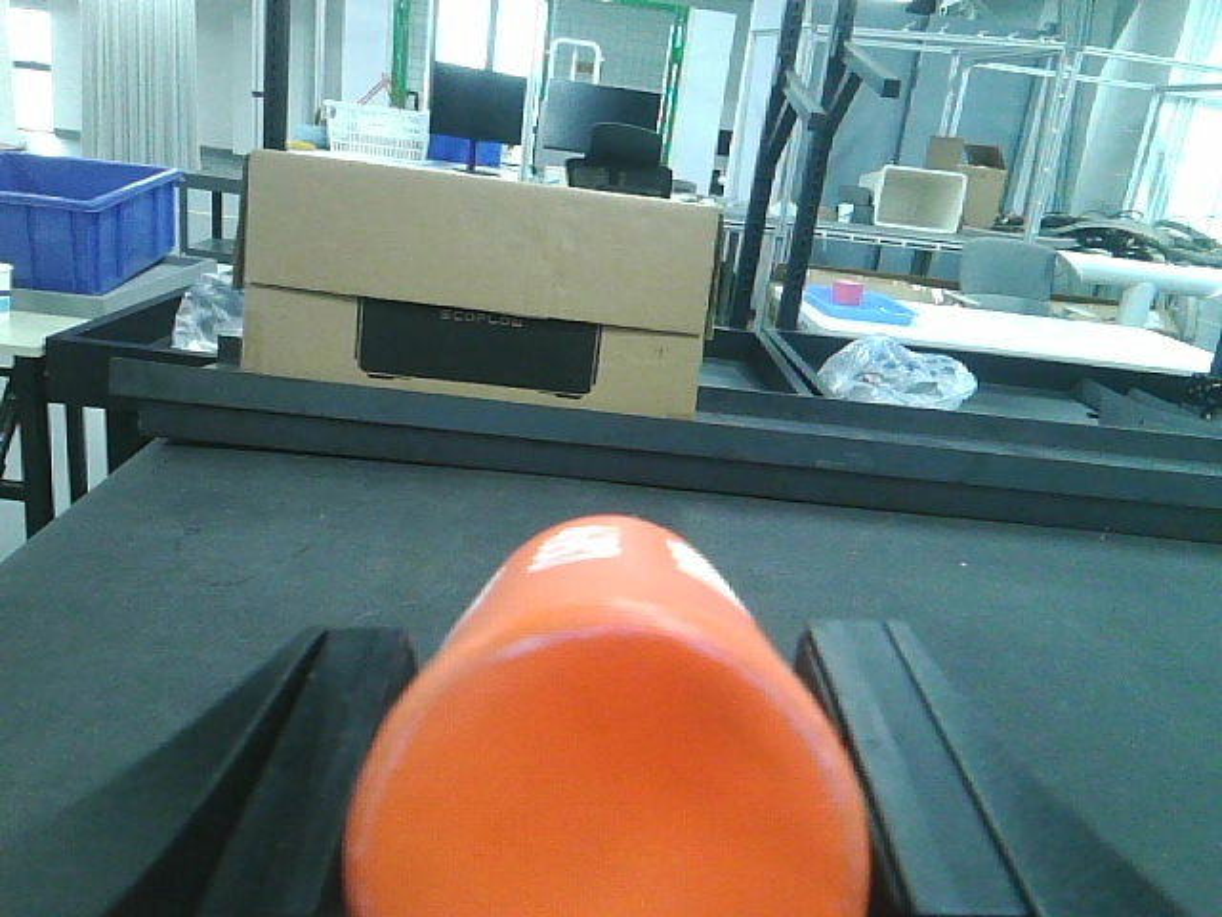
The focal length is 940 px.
If we cropped this photo down to only its right half, would the plastic bag located at (875, 371) still be in it? Answer: yes
Where would you grab the plastic bag located at (875, 371), its left or right side, to pull it in toward the middle of the image? Answer: left
